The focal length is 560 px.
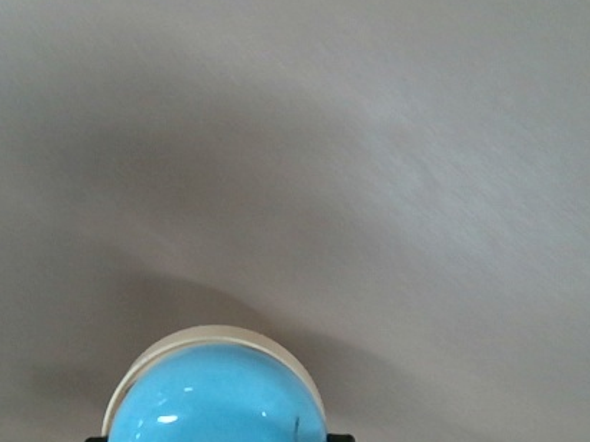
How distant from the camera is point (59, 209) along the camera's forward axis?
7.51 inches

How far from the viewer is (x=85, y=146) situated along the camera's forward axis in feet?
0.617

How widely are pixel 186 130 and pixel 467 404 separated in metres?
0.139

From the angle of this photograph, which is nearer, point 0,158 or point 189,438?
point 189,438

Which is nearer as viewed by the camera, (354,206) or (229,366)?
(229,366)

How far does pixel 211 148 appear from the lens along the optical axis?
0.619 ft

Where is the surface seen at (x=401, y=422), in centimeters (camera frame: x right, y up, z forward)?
(3.9, -7.4, 20.1)

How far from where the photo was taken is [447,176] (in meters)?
0.191

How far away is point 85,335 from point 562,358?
0.171 m

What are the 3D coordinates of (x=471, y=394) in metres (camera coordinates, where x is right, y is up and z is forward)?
(0.063, -0.063, 0.200)

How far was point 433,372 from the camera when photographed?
0.652 ft

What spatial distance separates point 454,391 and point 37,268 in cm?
15.7

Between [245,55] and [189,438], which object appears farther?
[245,55]

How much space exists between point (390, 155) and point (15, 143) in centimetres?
12.9

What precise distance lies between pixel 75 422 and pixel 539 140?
194 millimetres

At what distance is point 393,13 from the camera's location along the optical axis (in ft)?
0.603

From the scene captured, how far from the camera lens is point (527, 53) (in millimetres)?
186

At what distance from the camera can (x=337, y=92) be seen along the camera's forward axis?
18.7 centimetres

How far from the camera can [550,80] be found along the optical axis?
187 millimetres

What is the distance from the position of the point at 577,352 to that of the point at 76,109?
0.636ft

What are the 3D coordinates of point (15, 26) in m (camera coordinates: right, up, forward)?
(-0.094, 0.065, 0.183)
